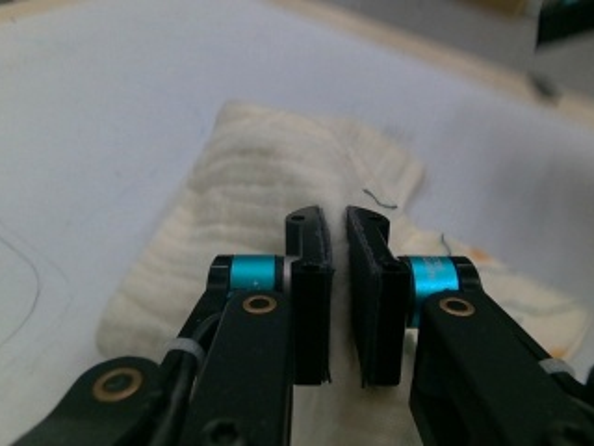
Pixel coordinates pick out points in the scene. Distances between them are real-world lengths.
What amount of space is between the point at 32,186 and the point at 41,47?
15.0 cm

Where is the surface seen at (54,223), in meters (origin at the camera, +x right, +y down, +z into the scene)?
(-0.112, 0.000, 0.185)

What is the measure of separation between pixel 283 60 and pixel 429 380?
0.996 feet

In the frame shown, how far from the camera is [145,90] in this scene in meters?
0.269

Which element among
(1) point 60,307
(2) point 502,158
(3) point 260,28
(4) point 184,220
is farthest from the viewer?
(3) point 260,28

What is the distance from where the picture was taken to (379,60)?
1.165 feet

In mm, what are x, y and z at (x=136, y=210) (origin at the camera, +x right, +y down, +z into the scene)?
(-79, -6, 197)

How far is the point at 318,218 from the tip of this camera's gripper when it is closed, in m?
0.013

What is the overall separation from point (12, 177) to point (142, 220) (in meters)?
0.071

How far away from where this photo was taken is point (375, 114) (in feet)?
0.961

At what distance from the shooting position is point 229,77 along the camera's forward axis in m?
0.297

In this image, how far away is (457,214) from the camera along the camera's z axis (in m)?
0.232

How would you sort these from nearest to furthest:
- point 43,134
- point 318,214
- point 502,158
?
point 318,214 < point 43,134 < point 502,158

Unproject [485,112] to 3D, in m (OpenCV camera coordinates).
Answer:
(0.150, -0.088, 0.319)

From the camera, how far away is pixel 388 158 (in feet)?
0.827

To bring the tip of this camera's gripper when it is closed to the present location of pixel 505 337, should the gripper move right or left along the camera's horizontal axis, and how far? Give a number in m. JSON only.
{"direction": "right", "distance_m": 0.024}

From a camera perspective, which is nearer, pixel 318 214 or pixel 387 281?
pixel 387 281

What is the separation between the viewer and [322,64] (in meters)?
0.333

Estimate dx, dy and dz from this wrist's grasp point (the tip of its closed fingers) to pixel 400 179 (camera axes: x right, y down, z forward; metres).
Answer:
(0.053, -0.034, 0.128)

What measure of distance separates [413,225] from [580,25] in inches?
5.61

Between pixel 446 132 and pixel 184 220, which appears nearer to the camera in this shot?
pixel 184 220

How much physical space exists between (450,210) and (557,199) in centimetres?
8.1

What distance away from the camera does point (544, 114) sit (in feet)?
1.097

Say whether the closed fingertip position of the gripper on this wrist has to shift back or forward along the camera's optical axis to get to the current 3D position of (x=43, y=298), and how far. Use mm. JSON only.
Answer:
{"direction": "forward", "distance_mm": 46}

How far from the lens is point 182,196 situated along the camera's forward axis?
20.0 centimetres

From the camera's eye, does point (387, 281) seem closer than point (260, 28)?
Yes

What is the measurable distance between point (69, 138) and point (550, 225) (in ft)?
0.927
